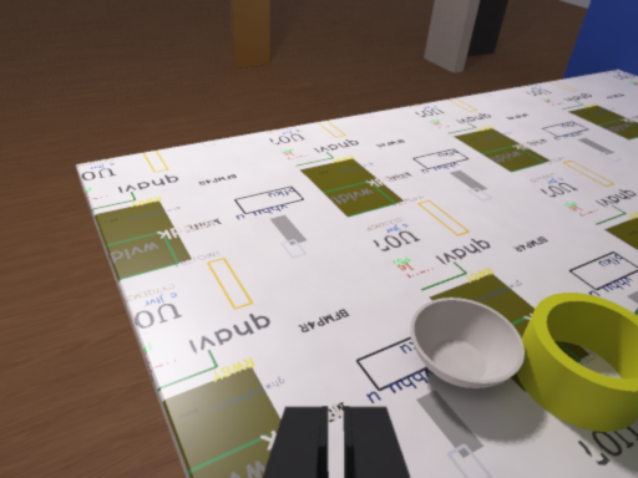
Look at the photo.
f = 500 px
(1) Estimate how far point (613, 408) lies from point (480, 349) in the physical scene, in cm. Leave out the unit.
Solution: 10.0
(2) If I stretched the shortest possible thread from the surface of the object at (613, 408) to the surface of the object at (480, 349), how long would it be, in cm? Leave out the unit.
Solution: 0.4
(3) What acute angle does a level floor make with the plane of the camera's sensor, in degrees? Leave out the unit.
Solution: 53
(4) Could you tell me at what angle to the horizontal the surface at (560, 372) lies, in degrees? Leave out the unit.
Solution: 89
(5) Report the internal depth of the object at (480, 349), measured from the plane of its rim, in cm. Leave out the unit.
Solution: 2.8
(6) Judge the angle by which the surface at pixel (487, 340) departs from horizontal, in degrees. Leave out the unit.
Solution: 50
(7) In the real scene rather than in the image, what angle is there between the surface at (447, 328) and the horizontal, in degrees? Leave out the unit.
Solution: 48
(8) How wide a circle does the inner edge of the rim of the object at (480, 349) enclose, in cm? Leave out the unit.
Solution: 8.0
